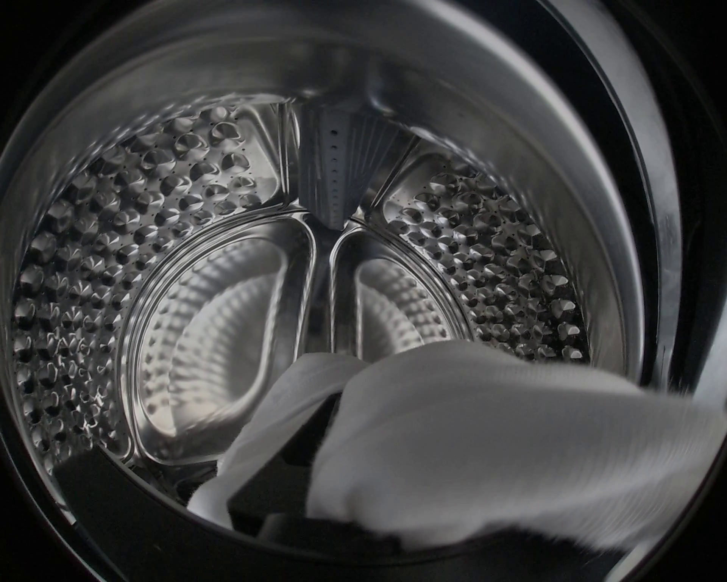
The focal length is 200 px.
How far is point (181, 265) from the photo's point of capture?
0.153 m

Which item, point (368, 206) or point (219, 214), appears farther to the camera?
point (368, 206)

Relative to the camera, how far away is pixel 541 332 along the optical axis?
5.73 inches

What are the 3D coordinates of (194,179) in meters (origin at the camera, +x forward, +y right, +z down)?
(0.100, -0.119, -0.078)

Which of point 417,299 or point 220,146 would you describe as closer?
point 220,146

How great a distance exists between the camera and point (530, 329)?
6.17 inches

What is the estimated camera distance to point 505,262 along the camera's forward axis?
0.490ft

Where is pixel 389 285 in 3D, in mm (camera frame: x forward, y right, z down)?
(229, 31, -6)

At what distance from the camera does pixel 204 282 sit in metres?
0.168

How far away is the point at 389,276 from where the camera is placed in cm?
22.8

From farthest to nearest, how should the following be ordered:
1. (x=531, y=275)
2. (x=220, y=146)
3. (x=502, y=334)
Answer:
(x=502, y=334), (x=531, y=275), (x=220, y=146)

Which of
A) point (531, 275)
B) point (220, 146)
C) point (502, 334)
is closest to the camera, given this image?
point (220, 146)

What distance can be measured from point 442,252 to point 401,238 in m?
0.047

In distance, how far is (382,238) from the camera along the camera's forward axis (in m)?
0.219

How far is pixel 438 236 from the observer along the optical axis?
0.587ft

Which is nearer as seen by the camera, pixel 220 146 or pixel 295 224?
pixel 220 146

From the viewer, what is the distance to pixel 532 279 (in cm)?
13.8

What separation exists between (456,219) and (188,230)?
238 mm

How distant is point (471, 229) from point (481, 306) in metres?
0.095

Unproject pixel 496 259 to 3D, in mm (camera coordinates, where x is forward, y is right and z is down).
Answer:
(155, 120, -28)

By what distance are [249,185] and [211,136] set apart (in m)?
0.055

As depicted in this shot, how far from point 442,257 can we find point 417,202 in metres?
0.065

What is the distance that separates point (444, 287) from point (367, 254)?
0.100m
